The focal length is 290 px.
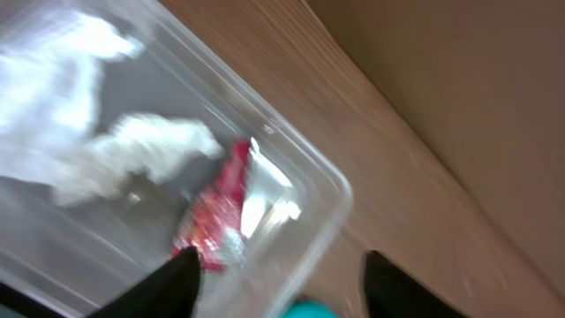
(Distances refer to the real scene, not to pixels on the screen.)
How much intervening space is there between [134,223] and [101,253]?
0.039m

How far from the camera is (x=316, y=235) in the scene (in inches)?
13.29

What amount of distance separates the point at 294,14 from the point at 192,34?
12.2cm

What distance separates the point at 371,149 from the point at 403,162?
5.1 centimetres

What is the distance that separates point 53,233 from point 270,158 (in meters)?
0.216

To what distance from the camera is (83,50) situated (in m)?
0.267

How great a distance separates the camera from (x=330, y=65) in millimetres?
349

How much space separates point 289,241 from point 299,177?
7.4 centimetres

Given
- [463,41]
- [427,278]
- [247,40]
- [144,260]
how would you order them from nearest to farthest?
1. [463,41]
2. [144,260]
3. [247,40]
4. [427,278]

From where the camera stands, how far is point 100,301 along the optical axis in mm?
266

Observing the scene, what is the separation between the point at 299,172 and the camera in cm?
33.3

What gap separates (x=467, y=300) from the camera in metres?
0.404

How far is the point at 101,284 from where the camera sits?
10.51 inches

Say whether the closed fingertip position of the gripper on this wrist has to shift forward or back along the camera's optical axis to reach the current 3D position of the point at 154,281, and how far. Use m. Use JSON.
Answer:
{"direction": "back", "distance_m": 0.027}

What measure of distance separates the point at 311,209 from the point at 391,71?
0.597 feet

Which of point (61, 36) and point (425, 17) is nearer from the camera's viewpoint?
point (425, 17)

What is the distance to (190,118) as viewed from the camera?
0.972 feet

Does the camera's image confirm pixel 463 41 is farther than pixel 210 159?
No

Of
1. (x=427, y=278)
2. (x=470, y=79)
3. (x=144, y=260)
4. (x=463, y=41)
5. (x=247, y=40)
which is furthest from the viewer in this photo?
(x=427, y=278)

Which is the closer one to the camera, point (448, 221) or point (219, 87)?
point (219, 87)

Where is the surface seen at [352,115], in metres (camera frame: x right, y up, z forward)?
(0.086, 0.055, 0.356)

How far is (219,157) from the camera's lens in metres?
0.304

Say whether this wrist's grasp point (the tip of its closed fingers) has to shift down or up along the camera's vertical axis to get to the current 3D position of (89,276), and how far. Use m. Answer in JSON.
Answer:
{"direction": "down", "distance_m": 0.075}

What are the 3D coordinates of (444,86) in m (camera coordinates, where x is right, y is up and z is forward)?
(0.160, 0.073, 0.283)

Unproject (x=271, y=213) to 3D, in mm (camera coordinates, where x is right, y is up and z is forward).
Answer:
(-13, -60, 321)

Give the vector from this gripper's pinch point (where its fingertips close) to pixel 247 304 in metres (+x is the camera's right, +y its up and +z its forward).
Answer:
(-0.038, -0.123, 0.215)

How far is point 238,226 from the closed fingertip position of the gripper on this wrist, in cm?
19.7
